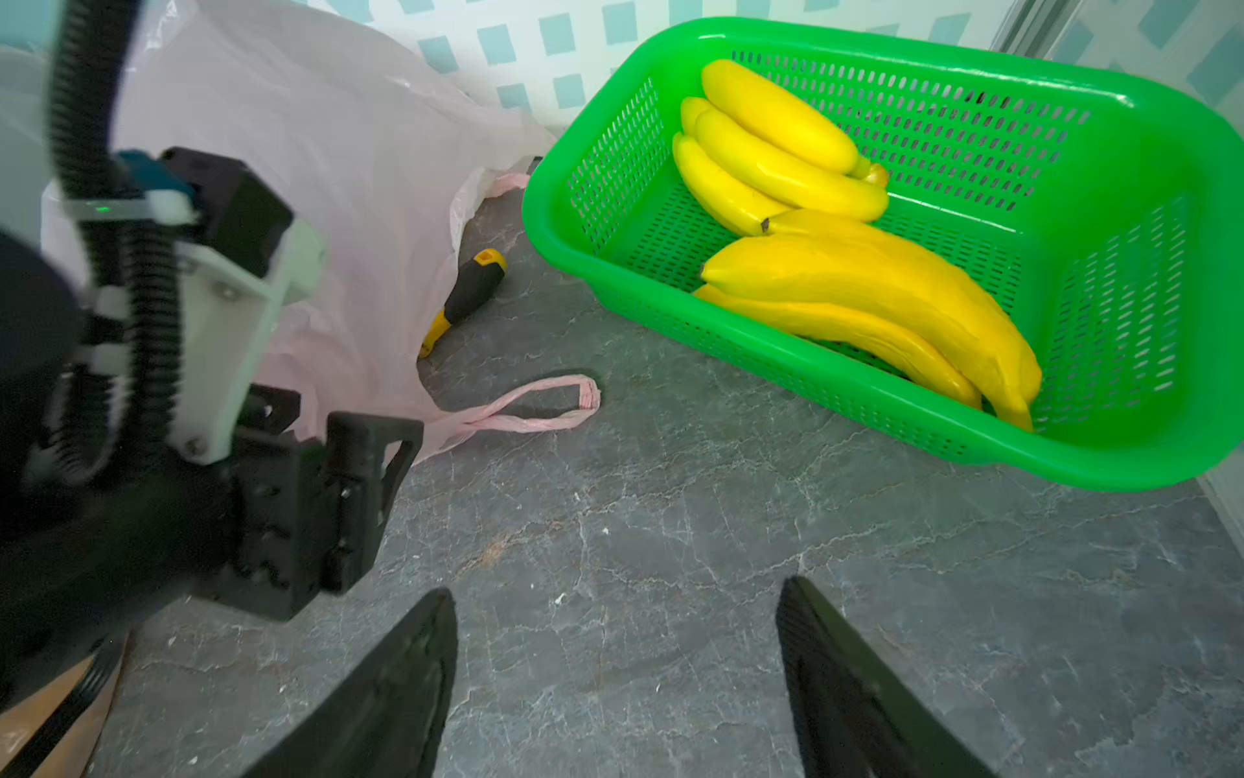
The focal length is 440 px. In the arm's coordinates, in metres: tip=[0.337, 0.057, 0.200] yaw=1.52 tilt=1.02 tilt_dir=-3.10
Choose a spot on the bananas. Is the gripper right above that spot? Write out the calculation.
Bananas: pixel (868, 283)
Going straight down, the gripper lands at: (661, 650)
Offset right in the picture ≈ 0.133 m
Offset up in the picture ≈ 0.169 m
Picture right, in the arm's axes = (cos(yaw), sin(yaw)) = (cos(1.52), sin(1.52)) = (0.051, 0.999)
Picture up, in the arm's axes = (-sin(yaw), cos(yaw)) = (-0.999, 0.051)
Move = offset right × picture right + offset up × picture up = 0.133 × (0.051, 0.999) + 0.169 × (-0.999, 0.051) = (-0.162, 0.141) m
Target = tip + move = (0.337, 0.057) + (-0.162, 0.141) = (0.175, 0.198) m
Length of the move = √((-0.162)² + 0.141²) = 0.215 m
Lined up (within 0.02 m)? 0.215 ≥ 0.02, so no
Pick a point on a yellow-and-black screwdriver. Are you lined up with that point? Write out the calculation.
Yellow-and-black screwdriver: pixel (471, 296)
Going straight down, the gripper lands at: (661, 650)
Offset right in the picture ≈ -0.150 m
Offset up in the picture ≈ 0.246 m
Picture right, in the arm's axes = (cos(yaw), sin(yaw)) = (cos(1.52), sin(1.52)) = (0.051, 0.999)
Picture up, in the arm's axes = (-sin(yaw), cos(yaw)) = (-0.999, 0.051)
Move = offset right × picture right + offset up × picture up = -0.150 × (0.051, 0.999) + 0.246 × (-0.999, 0.051) = (-0.253, -0.137) m
Target = tip + move = (0.337, 0.057) + (-0.253, -0.137) = (0.084, -0.080) m
Length of the move = √((-0.253)² + (-0.137)²) = 0.288 m
Lined up (within 0.02 m)? 0.288 ≥ 0.02, so no
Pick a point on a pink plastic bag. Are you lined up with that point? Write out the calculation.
Pink plastic bag: pixel (350, 168)
Going straight down, the gripper lands at: (661, 650)
Offset right in the picture ≈ -0.157 m
Offset up in the picture ≈ 0.217 m
Picture right, in the arm's axes = (cos(yaw), sin(yaw)) = (cos(1.52), sin(1.52)) = (0.051, 0.999)
Picture up, in the arm's axes = (-sin(yaw), cos(yaw)) = (-0.999, 0.051)
Move = offset right × picture right + offset up × picture up = -0.157 × (0.051, 0.999) + 0.217 × (-0.999, 0.051) = (-0.225, -0.146) m
Target = tip + move = (0.337, 0.057) + (-0.225, -0.146) = (0.112, -0.089) m
Length of the move = √((-0.225)² + (-0.146)²) = 0.268 m
Lined up (within 0.02 m)? 0.268 ≥ 0.02, so no
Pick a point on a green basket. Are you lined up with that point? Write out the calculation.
Green basket: pixel (875, 60)
Going straight down, the gripper lands at: (661, 650)
Offset right in the picture ≈ 0.181 m
Offset up in the picture ≈ 0.350 m
Picture right, in the arm's axes = (cos(yaw), sin(yaw)) = (cos(1.52), sin(1.52)) = (0.051, 0.999)
Picture up, in the arm's axes = (-sin(yaw), cos(yaw)) = (-0.999, 0.051)
Move = offset right × picture right + offset up × picture up = 0.181 × (0.051, 0.999) + 0.350 × (-0.999, 0.051) = (-0.340, 0.199) m
Target = tip + move = (0.337, 0.057) + (-0.340, 0.199) = (-0.003, 0.256) m
Length of the move = √((-0.340)² + 0.199²) = 0.394 m
Lined up (within 0.02 m)? 0.394 ≥ 0.02, so no
